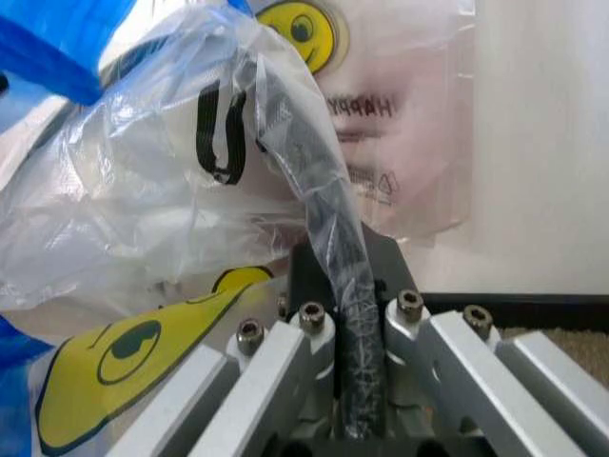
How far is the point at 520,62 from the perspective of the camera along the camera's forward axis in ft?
0.950

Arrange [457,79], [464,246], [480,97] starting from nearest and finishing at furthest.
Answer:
[457,79]
[480,97]
[464,246]

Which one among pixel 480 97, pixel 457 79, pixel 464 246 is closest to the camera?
pixel 457 79

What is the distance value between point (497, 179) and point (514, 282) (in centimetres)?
12.8

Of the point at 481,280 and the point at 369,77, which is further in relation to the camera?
the point at 481,280

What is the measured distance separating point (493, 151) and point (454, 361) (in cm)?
32.9

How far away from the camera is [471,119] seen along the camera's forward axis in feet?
0.889

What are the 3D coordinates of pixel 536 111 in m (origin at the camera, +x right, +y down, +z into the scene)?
(0.237, -0.091, 0.306)

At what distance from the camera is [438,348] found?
0.256ft

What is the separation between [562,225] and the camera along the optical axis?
353 mm

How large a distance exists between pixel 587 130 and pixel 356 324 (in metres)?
0.351

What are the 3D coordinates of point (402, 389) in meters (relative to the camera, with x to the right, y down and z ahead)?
(0.031, 0.036, 0.093)

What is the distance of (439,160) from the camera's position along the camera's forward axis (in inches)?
11.69

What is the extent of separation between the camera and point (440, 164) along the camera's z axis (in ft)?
0.976

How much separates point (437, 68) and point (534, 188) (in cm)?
17.9

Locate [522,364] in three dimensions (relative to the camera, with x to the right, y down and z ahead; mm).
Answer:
(52, 23, 71)

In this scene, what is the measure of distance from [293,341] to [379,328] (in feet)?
0.107

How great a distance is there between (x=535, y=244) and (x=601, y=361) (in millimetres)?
146

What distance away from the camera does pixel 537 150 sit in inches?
12.73

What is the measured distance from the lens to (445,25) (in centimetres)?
24.7

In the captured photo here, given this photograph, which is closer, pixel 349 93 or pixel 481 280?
pixel 349 93

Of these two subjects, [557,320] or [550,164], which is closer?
[550,164]

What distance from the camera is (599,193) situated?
1.069 feet
